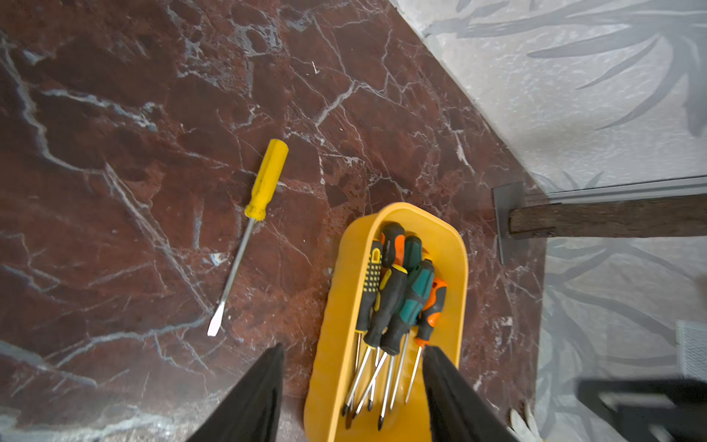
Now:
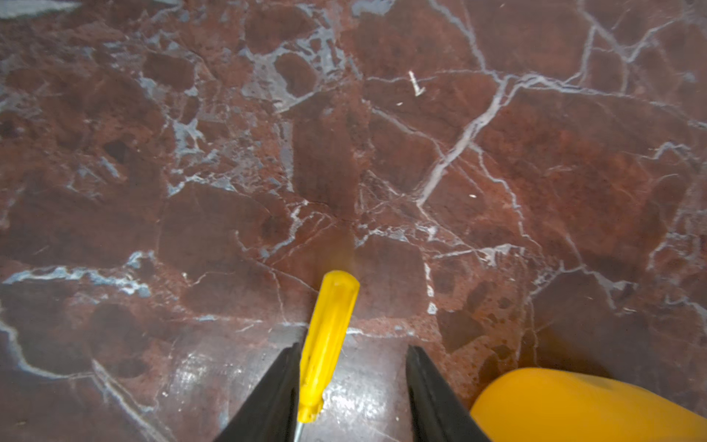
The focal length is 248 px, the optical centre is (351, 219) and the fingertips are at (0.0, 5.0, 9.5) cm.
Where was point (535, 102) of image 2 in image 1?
[366, 95]
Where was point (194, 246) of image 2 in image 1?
[190, 110]
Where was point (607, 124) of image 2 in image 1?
[395, 115]
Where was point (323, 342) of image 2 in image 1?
[269, 170]
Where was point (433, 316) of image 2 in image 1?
[323, 185]
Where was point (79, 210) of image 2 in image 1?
[112, 65]
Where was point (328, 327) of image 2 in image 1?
[273, 163]
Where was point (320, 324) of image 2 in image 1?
[269, 160]
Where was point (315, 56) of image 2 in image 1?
[267, 37]
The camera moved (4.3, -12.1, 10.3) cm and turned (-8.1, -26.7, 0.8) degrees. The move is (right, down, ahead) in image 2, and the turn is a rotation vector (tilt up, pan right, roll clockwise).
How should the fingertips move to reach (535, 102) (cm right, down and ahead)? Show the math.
Match in image 1: (366, 95)
Lens distortion: small, but non-square pixels can throw off triangulation
Estimated depth ≈ 13.9 cm
Right of the camera ≈ 10.4 cm
Down from the camera ≈ -6.2 cm
Offset = (right, down, depth) - fingertips = (10.4, -6.2, 13.9) - (0.0, 5.0, 9.5) = (10.4, -11.2, 4.4) cm
If I closed now, would that point be between the fingertips? no
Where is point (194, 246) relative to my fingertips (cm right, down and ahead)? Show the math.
Match in image 1: (190, 110)
Lens distortion: small, but non-square pixels can throw off triangulation
Estimated depth ≈ 11.6 cm
Right of the camera = (x - centre x) × depth / focal length = (194 - 351) × 11.6 / 248 = -7.3 cm
Down from the camera = (y - centre y) × depth / focal length = (246 - 219) × 11.6 / 248 = 1.3 cm
Offset = (right, down, depth) - fingertips = (-7.3, 1.3, 11.6) - (0.0, 5.0, 9.5) = (-7.3, -3.7, 2.1) cm
If I closed now, would that point be between the fingertips? no
